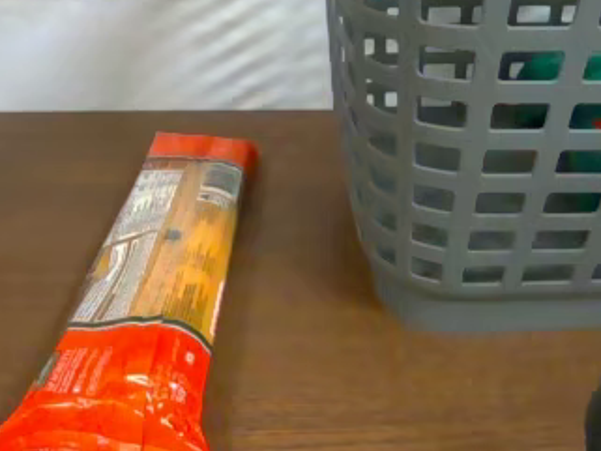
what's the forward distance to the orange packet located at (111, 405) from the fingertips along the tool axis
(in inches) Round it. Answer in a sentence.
The along-axis distance from the fingertips to the orange packet located at (111, 405) works out to 5 in.
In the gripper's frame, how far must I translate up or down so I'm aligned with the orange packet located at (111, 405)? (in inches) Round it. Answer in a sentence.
For the arm to point straight at the orange packet located at (111, 405), its up/down shift in the gripper's own frame is 5 in down.
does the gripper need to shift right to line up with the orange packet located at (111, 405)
No.
